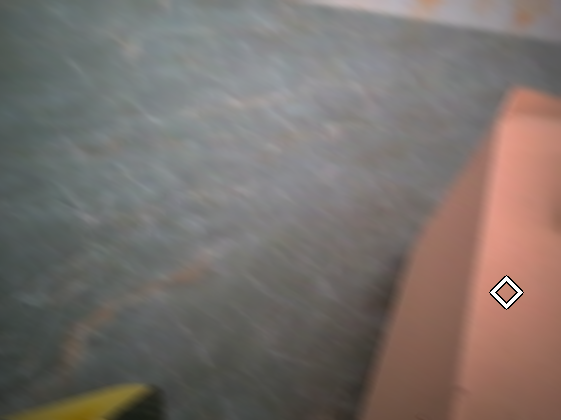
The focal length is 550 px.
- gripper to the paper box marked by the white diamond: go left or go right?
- right
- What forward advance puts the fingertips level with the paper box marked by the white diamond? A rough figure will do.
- 7 cm
